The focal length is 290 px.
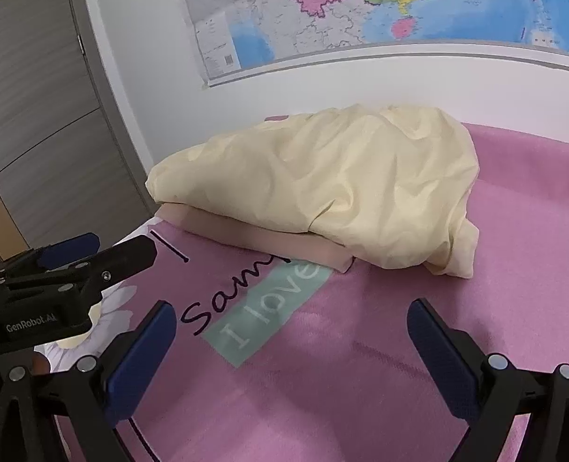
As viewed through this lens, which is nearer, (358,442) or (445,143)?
(358,442)

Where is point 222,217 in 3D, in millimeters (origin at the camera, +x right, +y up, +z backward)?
(-64, 14, -293)

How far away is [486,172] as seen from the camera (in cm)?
28.9

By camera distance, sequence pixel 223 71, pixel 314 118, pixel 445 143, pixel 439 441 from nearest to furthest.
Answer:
pixel 439 441, pixel 445 143, pixel 314 118, pixel 223 71

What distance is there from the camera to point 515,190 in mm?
244

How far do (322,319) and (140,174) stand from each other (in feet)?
3.67

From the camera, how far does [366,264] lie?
0.23 metres

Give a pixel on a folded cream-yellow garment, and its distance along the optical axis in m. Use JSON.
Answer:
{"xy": [325, 182], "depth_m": 0.223}

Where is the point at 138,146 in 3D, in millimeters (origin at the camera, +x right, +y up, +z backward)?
(-601, 345, -1039)

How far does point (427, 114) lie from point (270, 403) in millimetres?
314

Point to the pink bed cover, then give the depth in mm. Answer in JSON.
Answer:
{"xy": [522, 295], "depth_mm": 155}

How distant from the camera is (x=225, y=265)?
0.28 metres

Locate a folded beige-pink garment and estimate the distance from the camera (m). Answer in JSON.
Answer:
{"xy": [260, 236], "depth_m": 0.268}

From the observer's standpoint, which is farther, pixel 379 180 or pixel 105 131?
pixel 105 131

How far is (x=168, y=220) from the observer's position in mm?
374

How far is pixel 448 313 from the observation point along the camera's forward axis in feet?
0.56

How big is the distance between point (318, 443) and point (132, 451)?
137mm

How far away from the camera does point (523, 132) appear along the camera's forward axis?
0.24m

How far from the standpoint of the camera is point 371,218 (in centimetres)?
19.8

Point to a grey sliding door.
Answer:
(20, 107)

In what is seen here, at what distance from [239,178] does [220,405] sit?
19.9 centimetres
